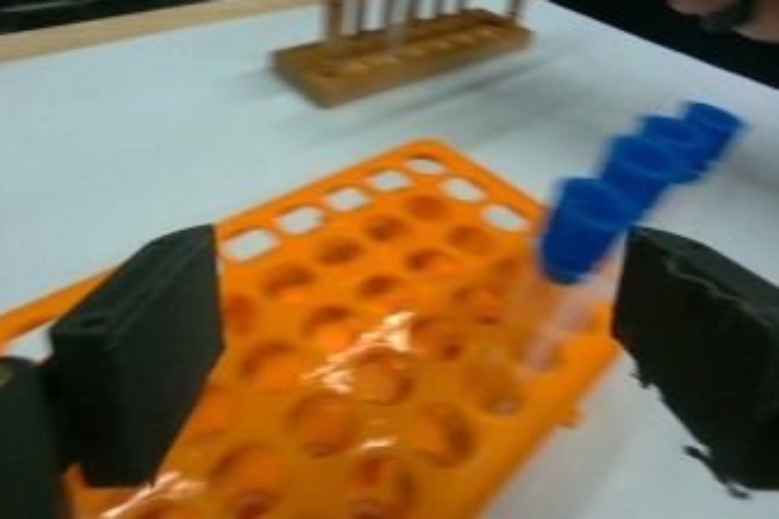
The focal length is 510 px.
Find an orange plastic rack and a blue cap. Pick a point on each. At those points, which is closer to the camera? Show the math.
Orange plastic rack: at (348, 426), depth ~ 13.6 cm
Blue cap: at (597, 212), depth ~ 9.9 cm
Depths: 9.9 < 13.6
Answer: blue cap
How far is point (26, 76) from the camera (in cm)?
33.7
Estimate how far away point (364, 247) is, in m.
0.183
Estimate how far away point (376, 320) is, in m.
0.160
